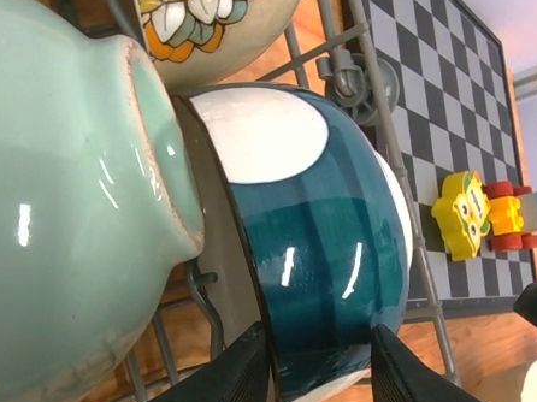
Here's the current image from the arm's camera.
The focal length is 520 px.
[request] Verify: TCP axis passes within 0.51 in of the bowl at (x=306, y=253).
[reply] No
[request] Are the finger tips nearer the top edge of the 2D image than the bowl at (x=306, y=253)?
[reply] No.
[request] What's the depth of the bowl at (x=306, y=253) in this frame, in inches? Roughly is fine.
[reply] The camera is 5 in from the bowl at (x=306, y=253).
